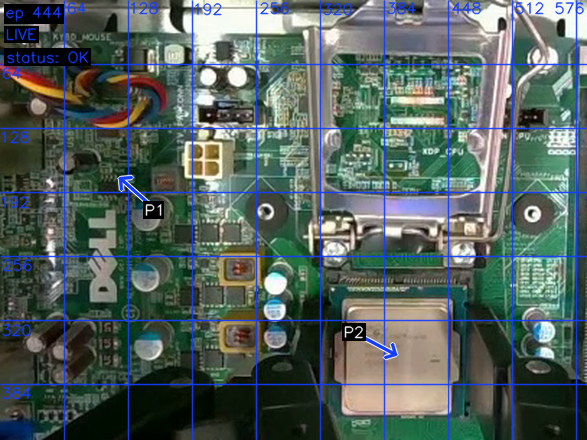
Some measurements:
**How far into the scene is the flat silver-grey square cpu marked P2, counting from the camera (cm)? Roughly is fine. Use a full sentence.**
The picture puts the flat silver-grey square cpu marked P2 at a depth of 16 centimetres.

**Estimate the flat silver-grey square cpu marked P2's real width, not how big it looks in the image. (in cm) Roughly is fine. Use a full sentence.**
A grasp on the flat silver-grey square cpu marked P2 requires a jaw opening of about 3 centimetres.

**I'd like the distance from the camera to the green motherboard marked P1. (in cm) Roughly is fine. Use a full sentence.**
The distance from the camera to the green motherboard marked P1 is 16 centimetres.

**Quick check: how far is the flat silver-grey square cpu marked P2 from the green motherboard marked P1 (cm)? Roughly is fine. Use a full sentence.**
The flat silver-grey square cpu marked P2 and the green motherboard marked P1 are 9 centimetres apart.

